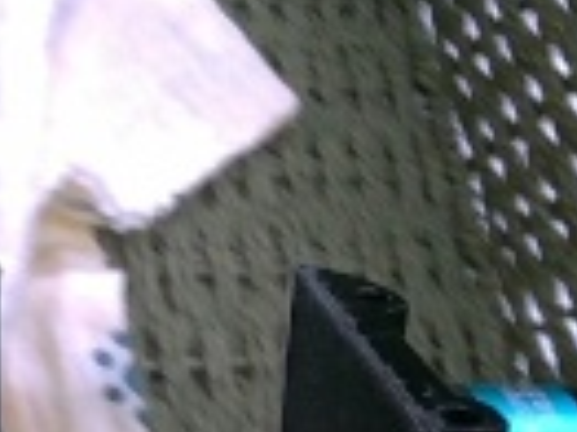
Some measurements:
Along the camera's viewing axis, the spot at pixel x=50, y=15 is 21.6 cm out.
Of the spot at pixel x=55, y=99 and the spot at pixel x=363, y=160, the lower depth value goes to the spot at pixel x=55, y=99.
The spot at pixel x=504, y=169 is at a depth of 24.9 cm.
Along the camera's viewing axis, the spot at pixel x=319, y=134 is 25.1 cm out.
